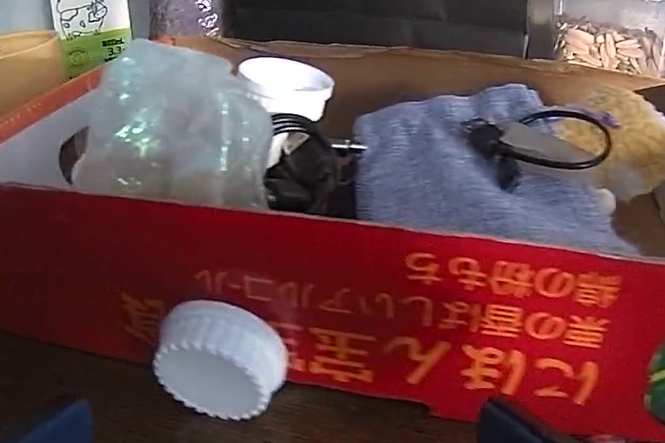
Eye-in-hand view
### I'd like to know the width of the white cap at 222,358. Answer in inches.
1.6

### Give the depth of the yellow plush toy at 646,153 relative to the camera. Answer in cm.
26.2

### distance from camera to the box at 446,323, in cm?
17.8

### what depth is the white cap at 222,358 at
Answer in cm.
18.3

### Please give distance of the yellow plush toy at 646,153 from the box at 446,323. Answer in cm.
16.2

